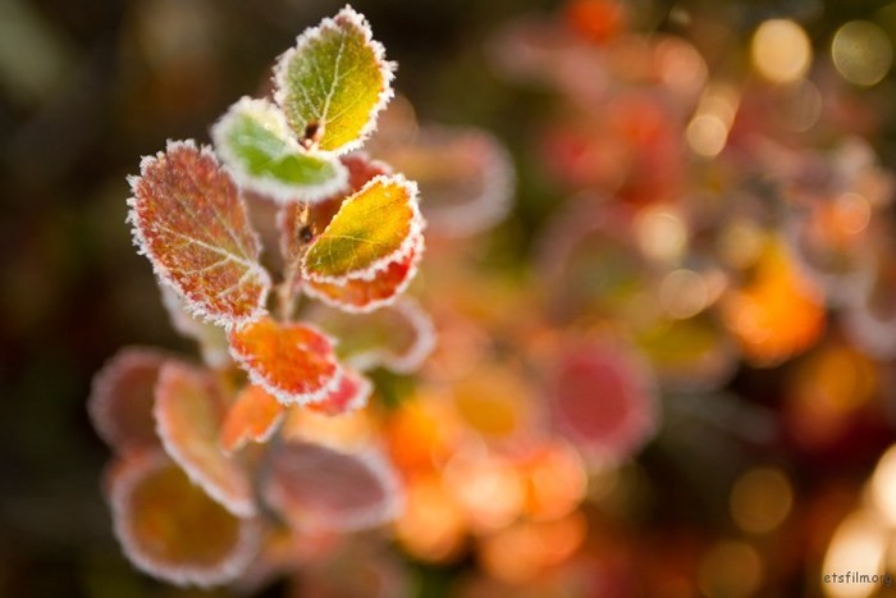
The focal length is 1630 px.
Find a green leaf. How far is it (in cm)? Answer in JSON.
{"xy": [334, 82], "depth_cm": 16.1}
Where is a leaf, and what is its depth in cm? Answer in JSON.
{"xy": [199, 234], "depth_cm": 16.2}
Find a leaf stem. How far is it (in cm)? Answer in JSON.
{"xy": [292, 259], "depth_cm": 16.9}
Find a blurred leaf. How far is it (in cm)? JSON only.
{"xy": [200, 434], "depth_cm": 19.0}
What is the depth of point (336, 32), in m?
0.161
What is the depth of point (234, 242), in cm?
16.6
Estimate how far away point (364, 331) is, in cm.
20.6
